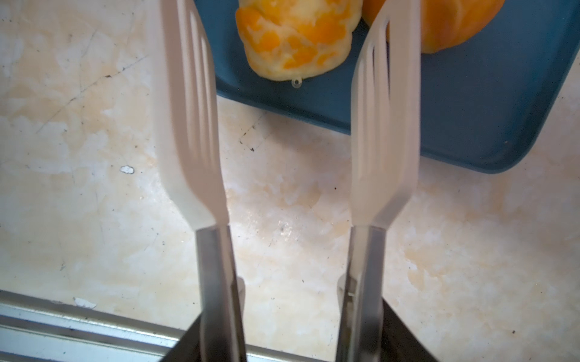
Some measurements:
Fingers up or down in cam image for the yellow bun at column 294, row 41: Up.
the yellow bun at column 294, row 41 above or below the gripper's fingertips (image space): Above.
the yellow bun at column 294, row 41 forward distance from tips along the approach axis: 5.5 cm.
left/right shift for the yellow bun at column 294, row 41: Right: 0.2 cm.
